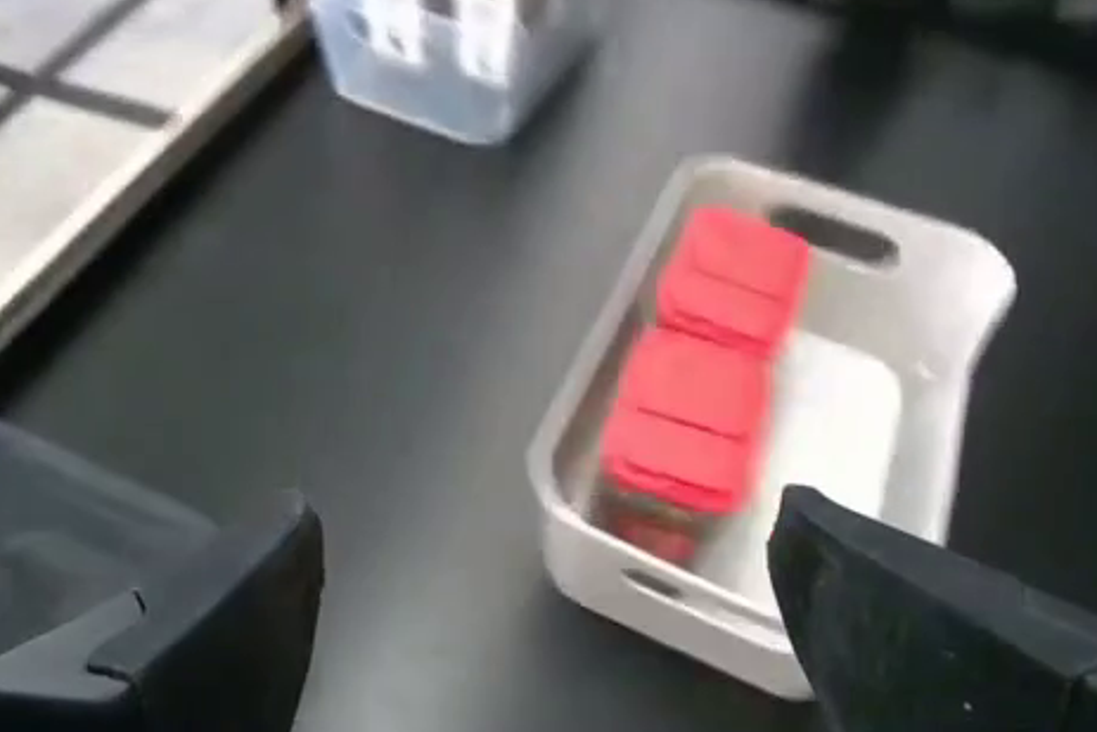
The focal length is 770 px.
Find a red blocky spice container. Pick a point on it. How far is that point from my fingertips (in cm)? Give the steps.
Where the fingertips would meet: pixel (545, 530), depth ≈ 11.0 cm
Red blocky spice container: pixel (738, 271), depth ≈ 29.6 cm
Forward = object depth - fingertip depth = 29.6 - 11.0 = 18.6 cm
Right of the fingertips ≈ 9.2 cm
Down from the fingertips ≈ -6.7 cm
Distance = √(forward² + right² + down²) = √(18.6² + 9.2² + (-6.7)²) = 21.8 cm
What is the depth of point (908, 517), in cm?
29.7
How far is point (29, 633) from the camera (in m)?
0.298
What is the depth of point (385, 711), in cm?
28.6
